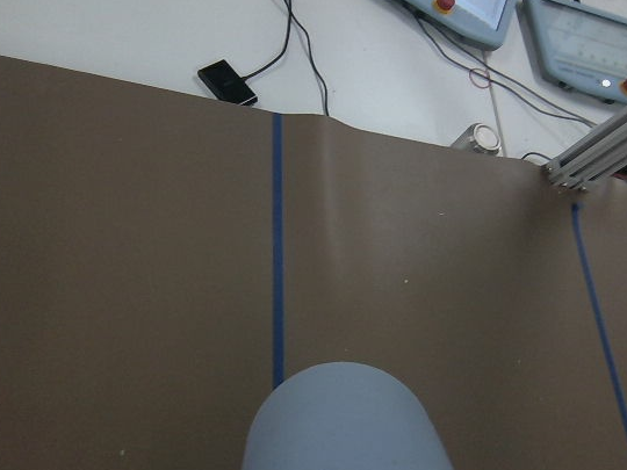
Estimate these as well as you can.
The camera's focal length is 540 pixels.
Query: Estimate the camera's range to point <559, 15>. I need it in centimetres. Roughly is fine. Number only.
Result: 105
Query: Estimate the camera's range to point <87, 247>. I need it in centimetres. Roughly is fine. Number only.
Result: 48
Query: Estimate the camera's range to point <612, 47>. I need it in centimetres. Roughly is fine. Number only.
Result: 106
Query: Estimate the camera's range to point <30, 26>. I need it in centimetres. Roughly is fine. Number only.
Result: 67
